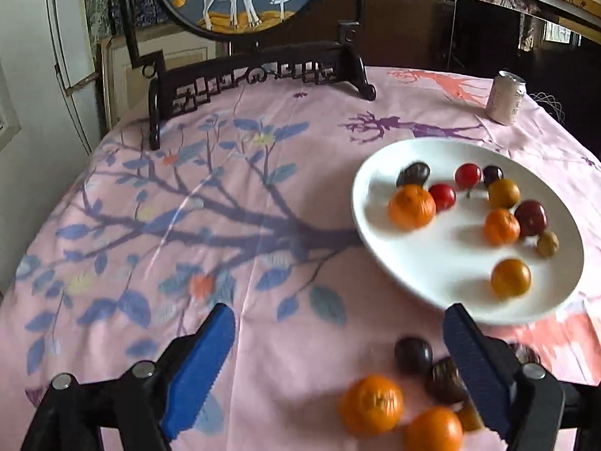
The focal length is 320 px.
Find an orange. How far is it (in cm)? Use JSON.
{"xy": [413, 207], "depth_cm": 27.9}
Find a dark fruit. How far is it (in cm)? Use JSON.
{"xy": [413, 353], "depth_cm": 19.9}
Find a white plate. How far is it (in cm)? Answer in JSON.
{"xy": [444, 263], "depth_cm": 27.5}
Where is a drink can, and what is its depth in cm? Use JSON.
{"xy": [507, 93], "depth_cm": 46.3}
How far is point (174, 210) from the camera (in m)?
0.32
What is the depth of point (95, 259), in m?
0.26
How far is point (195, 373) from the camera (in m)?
0.08
